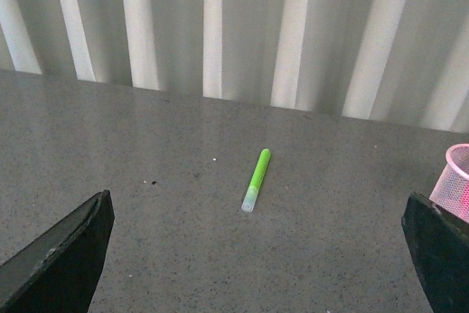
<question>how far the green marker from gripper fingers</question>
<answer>Distance is 399 millimetres.</answer>
